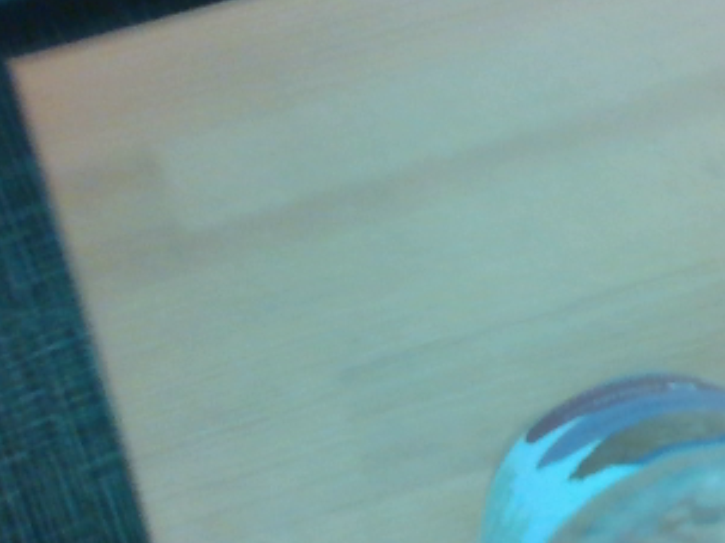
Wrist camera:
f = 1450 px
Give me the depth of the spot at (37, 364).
100.7 cm
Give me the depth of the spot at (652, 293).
46.6 cm
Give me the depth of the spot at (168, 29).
50.1 cm
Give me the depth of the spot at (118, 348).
47.9 cm
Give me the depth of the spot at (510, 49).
48.8 cm
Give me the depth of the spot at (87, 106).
49.8 cm
